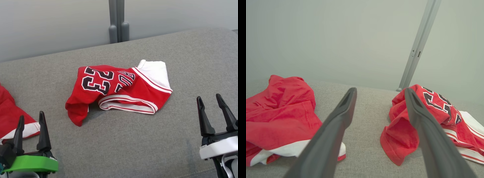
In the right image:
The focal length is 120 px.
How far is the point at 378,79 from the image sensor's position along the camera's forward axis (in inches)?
30.20

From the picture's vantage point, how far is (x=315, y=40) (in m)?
0.647

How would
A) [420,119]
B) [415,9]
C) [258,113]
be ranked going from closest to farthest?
[420,119] < [258,113] < [415,9]

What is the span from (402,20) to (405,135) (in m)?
0.597

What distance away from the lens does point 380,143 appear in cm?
25.2

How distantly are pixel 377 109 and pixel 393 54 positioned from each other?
1.469ft

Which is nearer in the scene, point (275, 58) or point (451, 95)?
point (275, 58)

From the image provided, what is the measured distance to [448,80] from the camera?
790mm

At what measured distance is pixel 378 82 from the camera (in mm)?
780

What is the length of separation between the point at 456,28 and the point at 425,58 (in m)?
0.236

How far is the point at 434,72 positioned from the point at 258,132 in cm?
86.3

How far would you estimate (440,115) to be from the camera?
0.201 metres

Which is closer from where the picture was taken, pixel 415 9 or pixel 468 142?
pixel 468 142

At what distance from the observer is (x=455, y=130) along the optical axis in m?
0.256

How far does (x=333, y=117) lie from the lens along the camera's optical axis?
2.97 inches

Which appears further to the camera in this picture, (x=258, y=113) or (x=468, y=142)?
(x=468, y=142)

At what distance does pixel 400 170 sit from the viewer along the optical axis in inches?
8.35

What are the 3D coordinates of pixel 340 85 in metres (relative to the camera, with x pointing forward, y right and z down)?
(0.457, -0.089, -0.014)

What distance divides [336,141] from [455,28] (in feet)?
2.808

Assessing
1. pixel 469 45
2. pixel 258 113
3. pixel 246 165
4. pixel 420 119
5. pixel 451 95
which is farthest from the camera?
pixel 451 95

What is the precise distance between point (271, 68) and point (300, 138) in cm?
71.2

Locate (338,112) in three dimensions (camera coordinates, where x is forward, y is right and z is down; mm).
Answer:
(80, -17, 15)

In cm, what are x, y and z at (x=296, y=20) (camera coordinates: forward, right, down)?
(60.0, -33.4, -33.4)
